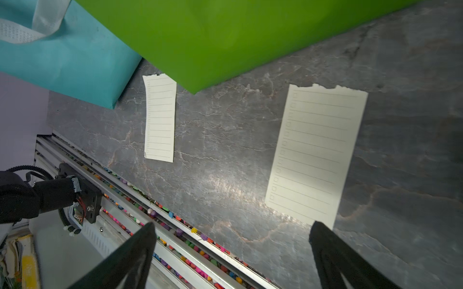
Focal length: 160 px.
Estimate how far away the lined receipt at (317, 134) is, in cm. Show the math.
Actual size ~ 13.1 cm
Endpoints: (299, 219), (328, 89)
Size in the image = sqrt((328 - 299)**2 + (219 - 89)**2) = 133 px
Distance from the camera = focal length * actual size / size in the image = 160 * 13.1 / 133 = 15.8 cm
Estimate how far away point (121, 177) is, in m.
0.335
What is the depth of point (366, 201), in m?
0.150
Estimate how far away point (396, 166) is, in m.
0.141
